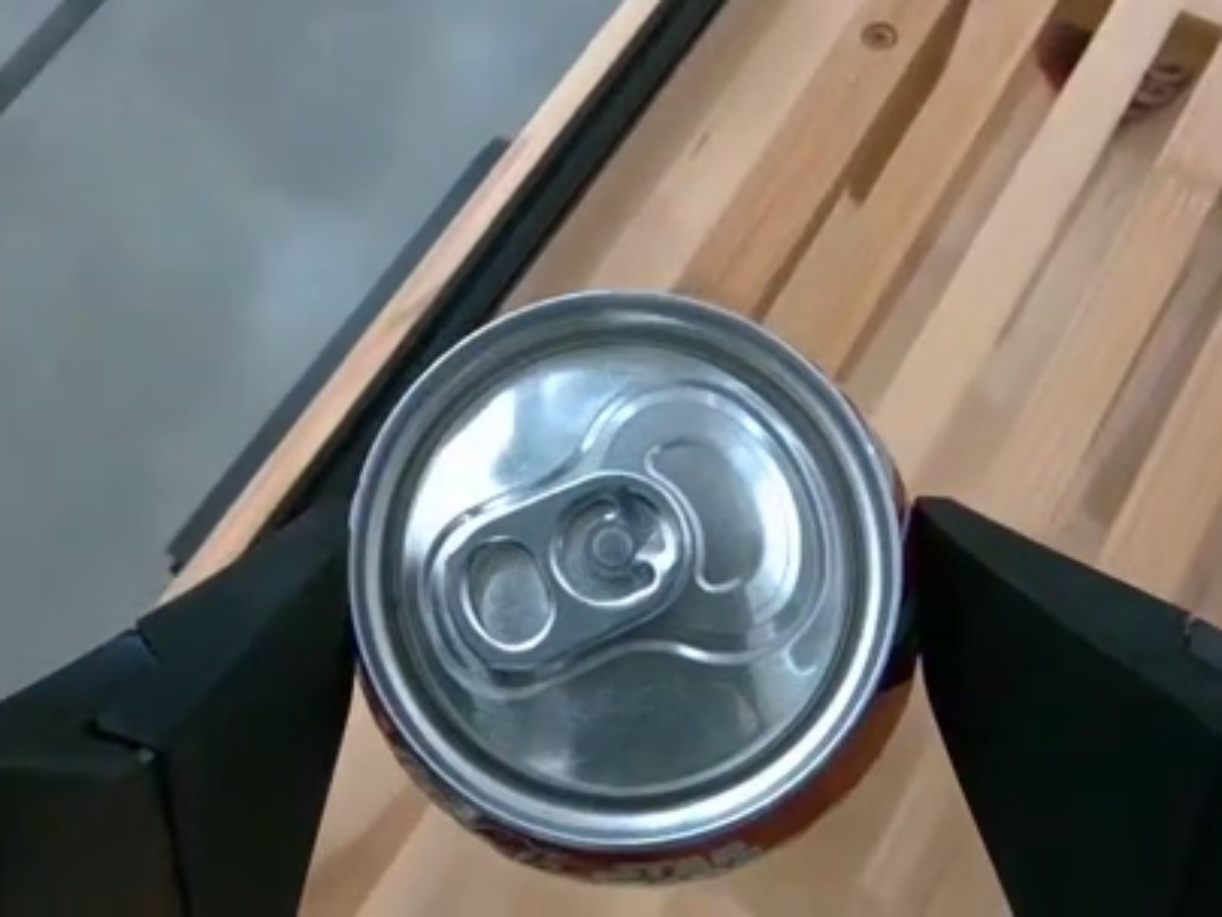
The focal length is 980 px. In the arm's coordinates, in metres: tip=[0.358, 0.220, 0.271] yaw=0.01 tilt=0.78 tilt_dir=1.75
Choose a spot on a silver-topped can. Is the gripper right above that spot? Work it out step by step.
Silver-topped can: pixel (630, 519)
Going straight down, the gripper lands at: (635, 550)
Offset right in the image ≈ 0.001 m
Offset up in the image ≈ -0.001 m
Image right, in the arm's axes = (cos(yaw), sin(yaw)) = (cos(0.01), sin(0.01)) = (1.000, 0.010)
Image up, in the arm's axes = (-sin(yaw), cos(yaw)) = (-0.010, 1.000)
Move = offset right * image right + offset up * image up = 0.001 * (1.000, 0.010) + (-0.001) * (-0.010, 1.000) = (0.001, -0.001) m
Target = tip + move = (0.358, 0.220) + (0.001, -0.001) = (0.359, 0.219) m
Distance to move = sqrt(0.001^2 + (-0.001)^2) = 0.001 m
Lined up (within 0.02 m)? 0.001 < 0.02, so yes
